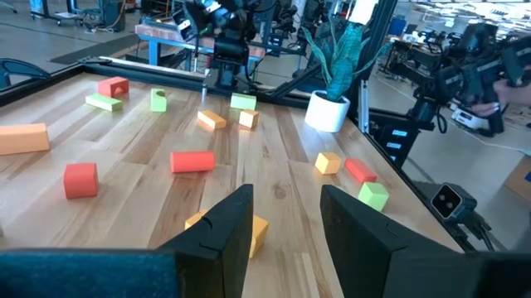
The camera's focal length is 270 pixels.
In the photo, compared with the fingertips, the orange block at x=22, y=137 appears higher.
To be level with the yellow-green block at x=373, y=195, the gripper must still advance 26 centimeters.
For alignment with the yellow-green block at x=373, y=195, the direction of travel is right.
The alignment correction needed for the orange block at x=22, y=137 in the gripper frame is 34 centimeters to the left and 5 centimeters down.
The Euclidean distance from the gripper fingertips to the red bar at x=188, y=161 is 31 centimeters.
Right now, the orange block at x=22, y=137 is 42 centimeters from the gripper tips.
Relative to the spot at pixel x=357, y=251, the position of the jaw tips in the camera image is higher.
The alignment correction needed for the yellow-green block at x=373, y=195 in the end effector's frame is 15 centimeters to the right and 14 centimeters down.
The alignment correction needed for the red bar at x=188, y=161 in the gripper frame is 13 centimeters to the left and 9 centimeters down.
